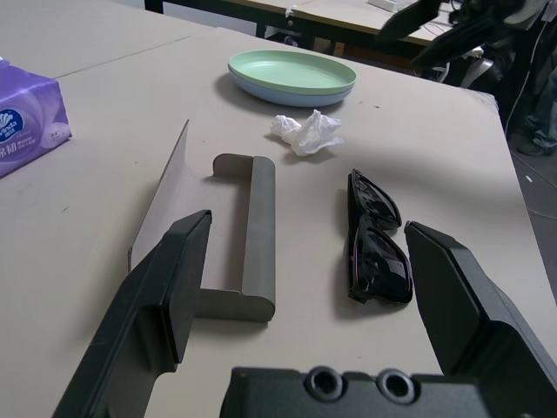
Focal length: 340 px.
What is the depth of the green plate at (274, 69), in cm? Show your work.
Actual size ≈ 19.0 cm
Edge pixels: (229, 63), (354, 81)
Size in the image = √((354 − 229)² + (81 − 63)²) = 126 px
Depth = focal length × actual size ÷ size in the image = 340 × 19.0 ÷ 126 = 51.3 cm
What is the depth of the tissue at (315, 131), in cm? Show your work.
Actual size ≈ 6.5 cm
Edge pixels: (280, 137), (337, 129)
Size in the image = √((337 − 280)² + (137 − 129)²) = 58 px
Depth = focal length × actual size ÷ size in the image = 340 × 6.5 ÷ 58 = 38.1 cm
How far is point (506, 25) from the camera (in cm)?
31.5
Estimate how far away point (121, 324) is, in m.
0.072
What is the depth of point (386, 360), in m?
0.209
